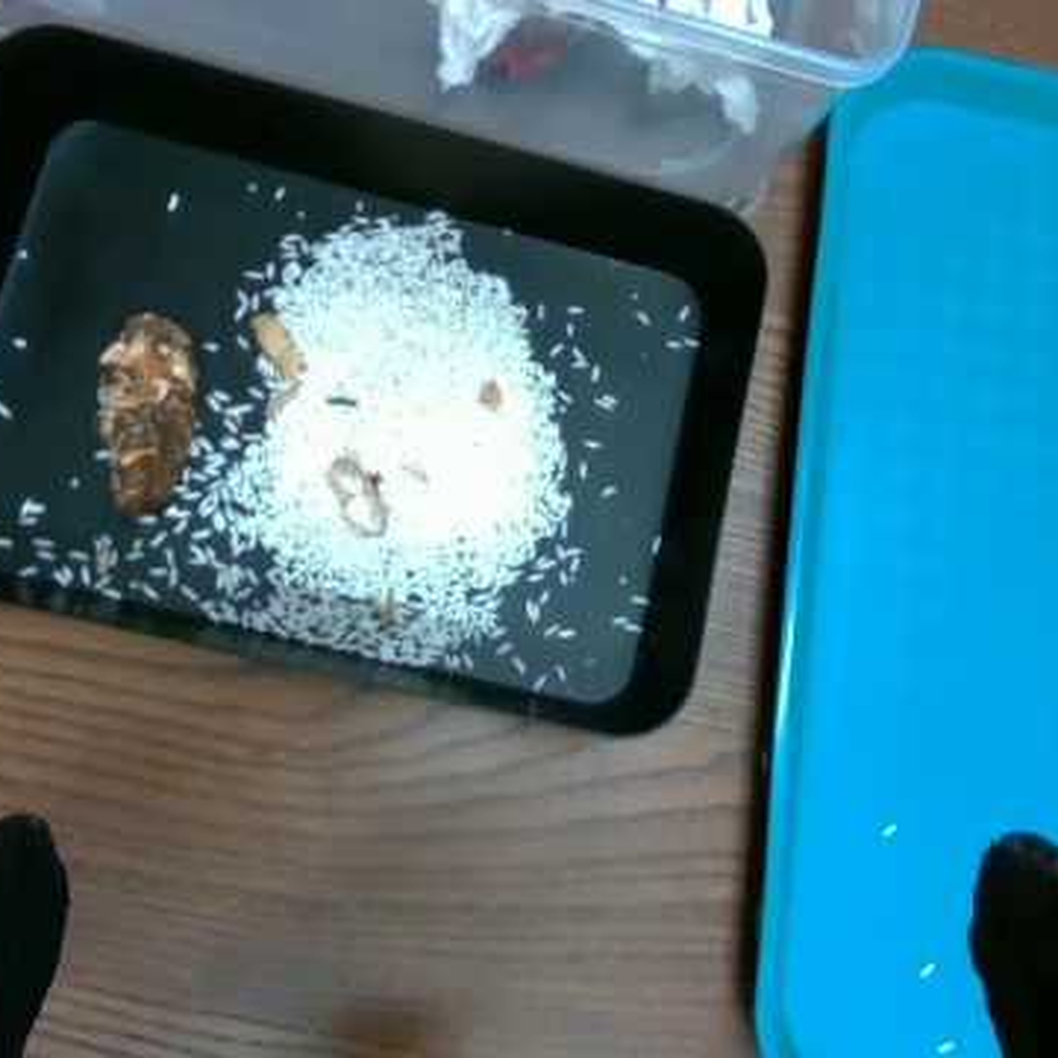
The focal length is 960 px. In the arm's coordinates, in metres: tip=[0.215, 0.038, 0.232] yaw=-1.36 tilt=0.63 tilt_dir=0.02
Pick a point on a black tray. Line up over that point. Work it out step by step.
Black tray: at (104, 127)
Spot straight below the gripper: (424, 742)
Offset right in the image ≈ -0.121 m
Offset up in the image ≈ 0.217 m
Image right, in the arm's axes = (cos(yaw), sin(yaw)) = (cos(-1.36), sin(-1.36)) = (0.209, -0.978)
Image up, in the arm's axes = (-sin(yaw), cos(yaw)) = (0.978, 0.209)
Move = offset right * image right + offset up * image up = -0.121 * (0.209, -0.978) + 0.217 * (0.978, 0.209) = (0.187, 0.164) m
Goal = tip + move = (0.215, 0.038) + (0.187, 0.164) = (0.402, 0.202) m
Distance to move = sqrt(0.187^2 + 0.164^2) = 0.249 m
Lined up to begin with (within 0.02 m)? 0.249 >= 0.02, so no
